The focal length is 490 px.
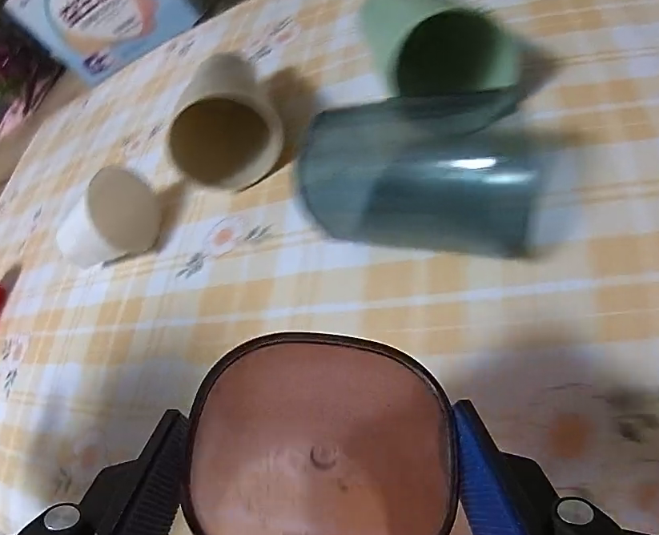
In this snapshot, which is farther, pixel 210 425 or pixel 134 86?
pixel 134 86

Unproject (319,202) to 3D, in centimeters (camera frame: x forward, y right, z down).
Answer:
(21.4, -0.4, -2.8)

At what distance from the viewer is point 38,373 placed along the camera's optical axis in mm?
343

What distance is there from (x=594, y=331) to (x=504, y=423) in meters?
0.051

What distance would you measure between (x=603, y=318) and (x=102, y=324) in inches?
12.35

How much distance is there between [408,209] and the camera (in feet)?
0.638

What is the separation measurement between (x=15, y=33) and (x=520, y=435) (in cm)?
122.9

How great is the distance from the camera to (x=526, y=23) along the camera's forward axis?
0.950 feet

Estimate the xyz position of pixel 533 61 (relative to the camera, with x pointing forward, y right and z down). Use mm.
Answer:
(267, 125, -128)

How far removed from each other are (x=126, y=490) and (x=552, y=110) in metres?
0.261

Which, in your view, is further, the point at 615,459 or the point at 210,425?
the point at 615,459

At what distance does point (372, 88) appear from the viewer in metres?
0.321

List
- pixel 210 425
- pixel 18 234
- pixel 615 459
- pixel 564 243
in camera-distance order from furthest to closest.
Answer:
pixel 18 234 > pixel 564 243 > pixel 615 459 > pixel 210 425

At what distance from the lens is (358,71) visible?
1.117 feet

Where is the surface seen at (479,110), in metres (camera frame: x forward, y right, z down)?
(0.174, 0.056, -0.060)

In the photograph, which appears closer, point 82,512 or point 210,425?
point 82,512

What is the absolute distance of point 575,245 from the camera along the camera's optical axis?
19.8 centimetres

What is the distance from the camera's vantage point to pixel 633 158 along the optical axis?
0.204 m

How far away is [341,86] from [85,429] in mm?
294

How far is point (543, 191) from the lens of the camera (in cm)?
21.9

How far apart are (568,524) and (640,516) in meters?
0.103

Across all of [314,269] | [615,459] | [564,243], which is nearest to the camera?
[615,459]

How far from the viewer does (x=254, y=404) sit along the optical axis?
0.104 metres
